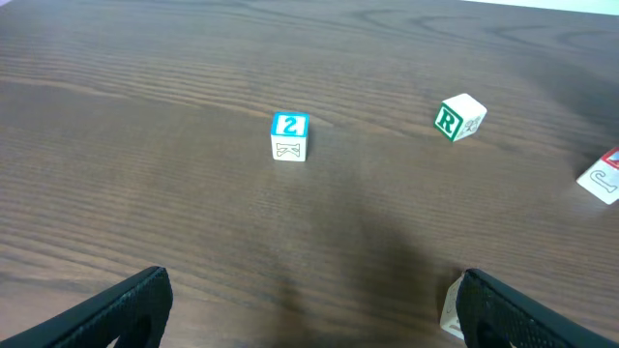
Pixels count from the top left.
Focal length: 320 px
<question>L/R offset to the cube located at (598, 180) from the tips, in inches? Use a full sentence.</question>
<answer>Relative to the jaws, the side-to-side position of the cube located at (598, 180) is 9.6 in right.</answer>
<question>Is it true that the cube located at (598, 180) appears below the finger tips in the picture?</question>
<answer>No.</answer>
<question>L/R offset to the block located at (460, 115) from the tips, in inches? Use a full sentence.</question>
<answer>Relative to the jaws, the side-to-side position of the block located at (460, 115) is 5.3 in right.</answer>
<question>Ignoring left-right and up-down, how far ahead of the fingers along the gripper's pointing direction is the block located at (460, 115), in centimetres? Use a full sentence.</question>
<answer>The fingertips would draw level with the block located at (460, 115) after a forward move of 20.5 cm.</answer>
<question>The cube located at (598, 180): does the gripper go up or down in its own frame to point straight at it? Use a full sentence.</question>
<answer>In the gripper frame, the vertical direction toward the cube located at (598, 180) is down.</answer>
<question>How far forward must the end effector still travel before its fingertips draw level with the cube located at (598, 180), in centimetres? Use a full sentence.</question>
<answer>Counting only the direction the gripper points, the cube located at (598, 180) is ahead of the jaw tips by 16.5 cm.</answer>
